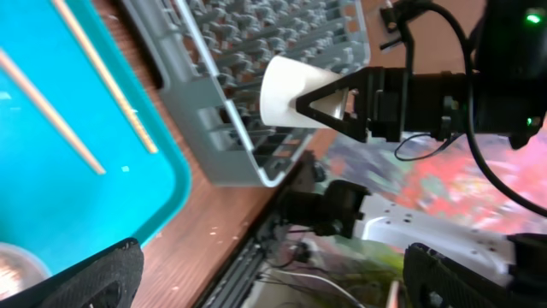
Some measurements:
> Along the line the hand is pointing, how far ahead of the fingertips does the teal tray seen at x=73, y=210 lie (centimetres)?
~15.1 centimetres
> What lateral correction lines the TCP up with the teal tray seen at x=73, y=210 (centimetres)?
20.1 centimetres to the left
